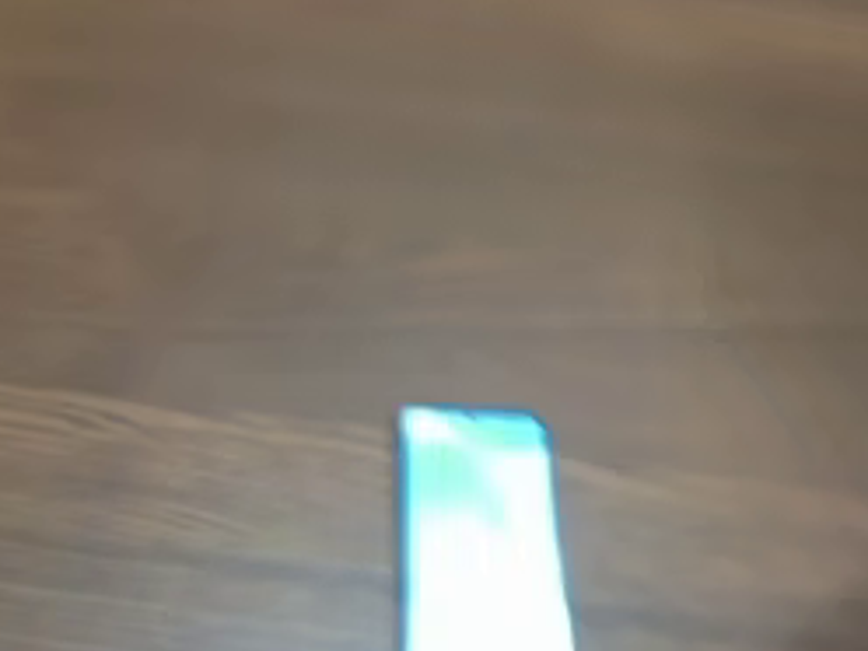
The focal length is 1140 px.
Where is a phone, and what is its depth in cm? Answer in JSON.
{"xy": [484, 579], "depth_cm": 54.0}
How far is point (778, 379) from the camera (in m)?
0.626
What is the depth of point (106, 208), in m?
0.639
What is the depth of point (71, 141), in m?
0.664
